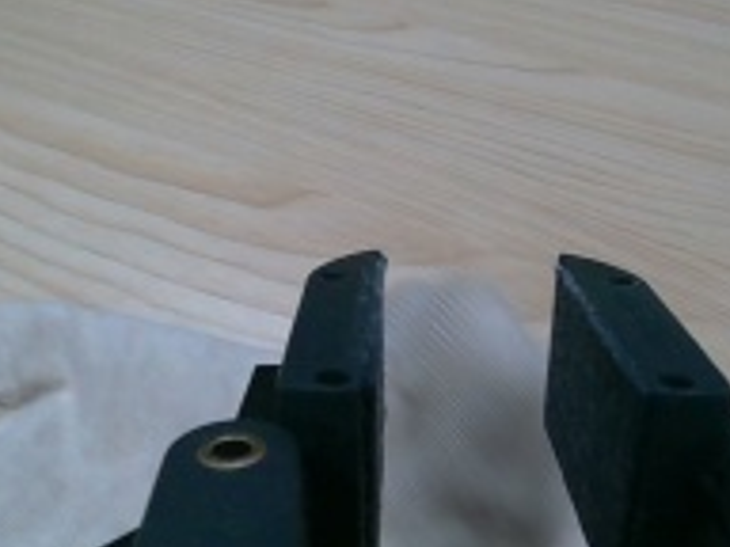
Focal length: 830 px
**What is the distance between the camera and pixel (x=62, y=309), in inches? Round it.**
Pixel (x=62, y=309) sits about 7 in away.

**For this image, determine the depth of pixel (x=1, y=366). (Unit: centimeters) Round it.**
That's 18 cm.

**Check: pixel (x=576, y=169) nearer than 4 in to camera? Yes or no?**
no

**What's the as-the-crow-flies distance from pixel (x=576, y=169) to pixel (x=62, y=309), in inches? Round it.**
Roughly 6 in.

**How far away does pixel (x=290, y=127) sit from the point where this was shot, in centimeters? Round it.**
It's 26 cm away.

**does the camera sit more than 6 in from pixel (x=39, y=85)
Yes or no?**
yes

